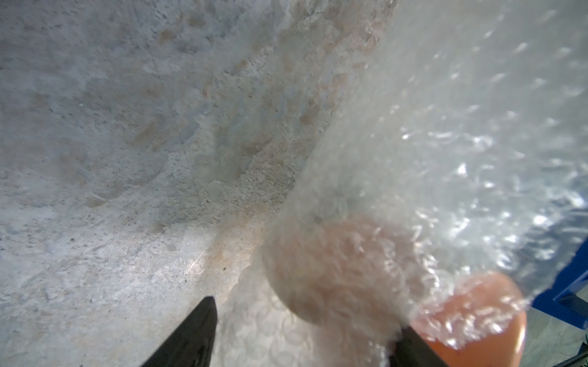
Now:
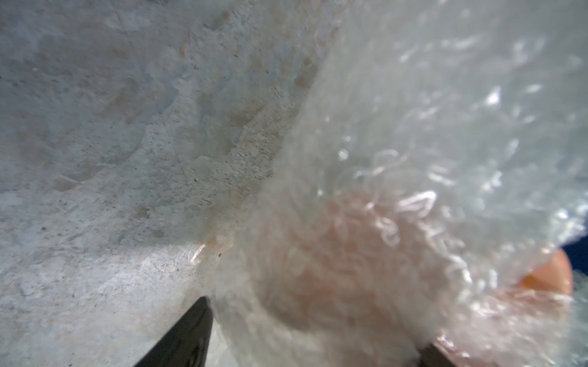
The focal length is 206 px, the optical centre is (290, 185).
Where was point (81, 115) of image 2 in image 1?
[115, 143]
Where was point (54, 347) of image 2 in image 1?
[69, 348]
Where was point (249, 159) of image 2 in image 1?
[256, 184]
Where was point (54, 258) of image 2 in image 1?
[78, 266]
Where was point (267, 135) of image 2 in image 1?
[273, 164]
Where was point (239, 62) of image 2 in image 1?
[252, 102]
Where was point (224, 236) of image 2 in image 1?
[229, 252]
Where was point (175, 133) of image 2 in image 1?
[194, 160]
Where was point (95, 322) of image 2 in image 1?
[107, 326]
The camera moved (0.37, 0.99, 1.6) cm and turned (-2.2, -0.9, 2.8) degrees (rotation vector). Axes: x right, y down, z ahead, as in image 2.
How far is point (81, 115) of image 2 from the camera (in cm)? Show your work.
In image 1: (115, 143)
Lens distortion: small
Without the rotation = (115, 143) rotated by (2.2, 0.9, -2.8) degrees = (117, 144)
Parallax in x = 117 - 81 = 36 px
Pixels from centre = 117 - 290 = -173 px
Depth = (focal length · move right - pixels from centre · move ahead) / parallax = (206 · 0.37 - (-173) · 1.6) / 36 = (76.22 - (-276.8)) / 36 = 353.02 / 36 = 9.8 cm
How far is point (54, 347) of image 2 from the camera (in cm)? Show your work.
In image 1: (69, 348)
Lens distortion: small, but non-square pixels can throw off triangulation
Estimated depth ≈ 11.4 cm
